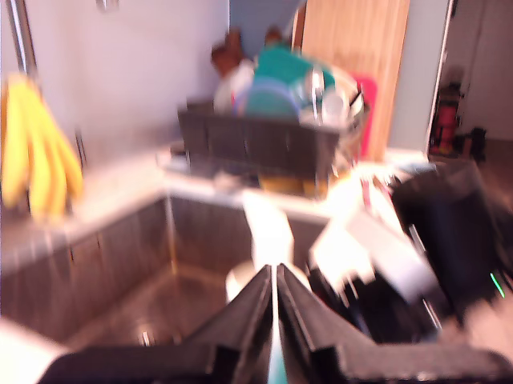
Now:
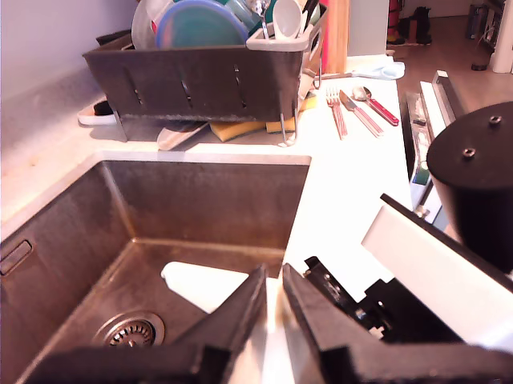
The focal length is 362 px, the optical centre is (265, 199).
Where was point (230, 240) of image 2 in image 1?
hidden
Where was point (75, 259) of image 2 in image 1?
[125, 267]
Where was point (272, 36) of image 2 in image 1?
[320, 120]
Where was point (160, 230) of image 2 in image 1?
[197, 261]
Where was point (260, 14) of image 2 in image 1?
[313, 103]
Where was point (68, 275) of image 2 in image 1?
[116, 278]
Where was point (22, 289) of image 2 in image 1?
[80, 277]
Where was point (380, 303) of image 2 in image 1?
moved
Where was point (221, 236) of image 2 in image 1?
hidden
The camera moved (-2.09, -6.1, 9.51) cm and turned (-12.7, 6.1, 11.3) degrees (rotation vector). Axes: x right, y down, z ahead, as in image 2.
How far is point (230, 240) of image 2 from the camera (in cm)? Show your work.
In image 1: hidden, so can't triangulate
Depth ≈ 65.0 cm
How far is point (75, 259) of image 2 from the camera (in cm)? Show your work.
In image 1: (125, 267)
Lens distortion: small
Corrected for the turn = (125, 267) rotated by (12.7, -6.1, -11.3) degrees = (92, 218)
Shift in y = 218 - 259 = -41 px
Pixels from centre = 218 - 199 = 19 px
Depth = (focal length * move down - pixels from centre * move ahead) / shift = (362 * (-6.1) - 19 * 9.51) / (-41) = (-2208.2 - 180.69) / (-41) = -2388.89 / (-41) = 58.3 cm
